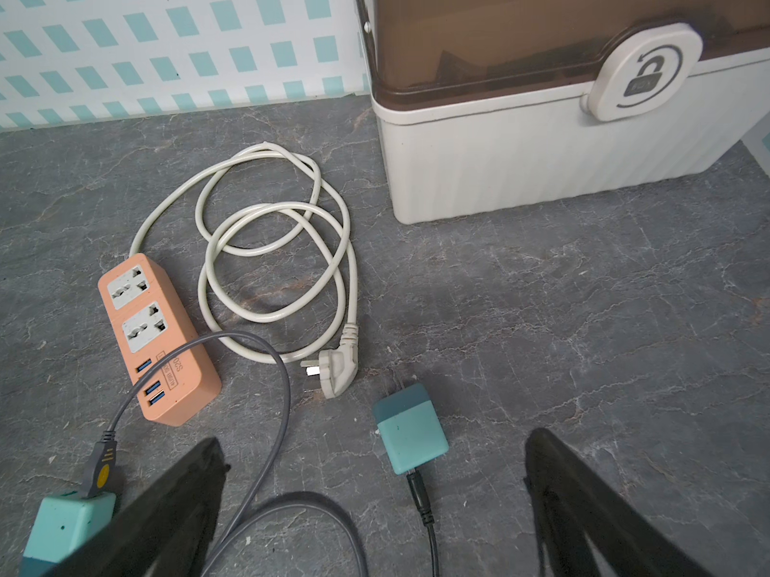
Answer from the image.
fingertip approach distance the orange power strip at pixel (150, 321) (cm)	17.6
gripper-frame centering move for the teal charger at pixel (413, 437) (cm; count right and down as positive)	(2.9, 10.3)
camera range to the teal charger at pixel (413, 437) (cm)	22.3
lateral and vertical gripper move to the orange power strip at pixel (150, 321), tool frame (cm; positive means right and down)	(-19.6, 7.1)
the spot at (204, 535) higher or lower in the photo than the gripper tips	lower
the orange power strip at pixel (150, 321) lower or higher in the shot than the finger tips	higher
